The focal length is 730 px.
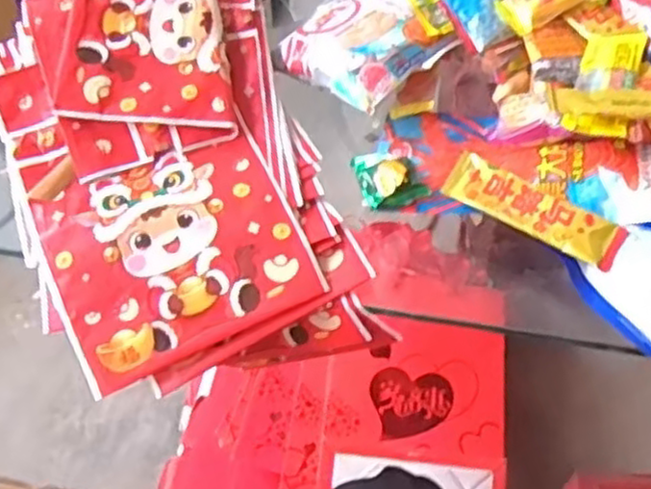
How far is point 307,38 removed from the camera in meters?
0.509

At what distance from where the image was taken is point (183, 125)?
467 mm

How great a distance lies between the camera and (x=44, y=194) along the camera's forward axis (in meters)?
0.456

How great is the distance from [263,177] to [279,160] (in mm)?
20

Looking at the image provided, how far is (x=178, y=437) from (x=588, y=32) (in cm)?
64.8

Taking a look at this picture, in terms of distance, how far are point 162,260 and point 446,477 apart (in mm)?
423

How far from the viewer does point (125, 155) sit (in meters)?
0.470

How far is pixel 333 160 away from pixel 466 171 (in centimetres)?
51.5

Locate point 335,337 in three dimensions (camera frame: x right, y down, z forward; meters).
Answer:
(0.006, 0.058, 0.455)

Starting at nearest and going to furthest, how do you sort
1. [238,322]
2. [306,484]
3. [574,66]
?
[238,322] < [574,66] < [306,484]

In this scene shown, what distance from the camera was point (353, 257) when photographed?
44.0 centimetres

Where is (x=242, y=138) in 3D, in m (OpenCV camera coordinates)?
(-0.054, -0.070, 0.479)

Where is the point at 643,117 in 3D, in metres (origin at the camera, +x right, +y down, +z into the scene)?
(0.193, -0.077, 0.433)

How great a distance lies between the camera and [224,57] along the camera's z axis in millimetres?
483

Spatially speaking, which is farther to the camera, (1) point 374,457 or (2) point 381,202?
(1) point 374,457

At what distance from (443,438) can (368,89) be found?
0.415 meters

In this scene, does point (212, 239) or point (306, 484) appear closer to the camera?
point (212, 239)

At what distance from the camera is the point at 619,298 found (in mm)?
405

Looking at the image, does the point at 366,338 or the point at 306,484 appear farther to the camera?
the point at 306,484

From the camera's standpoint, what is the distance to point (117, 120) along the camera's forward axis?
0.469m

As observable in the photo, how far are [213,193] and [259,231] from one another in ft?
0.131

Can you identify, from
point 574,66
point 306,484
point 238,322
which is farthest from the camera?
point 306,484

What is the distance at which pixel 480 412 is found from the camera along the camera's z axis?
0.759 m
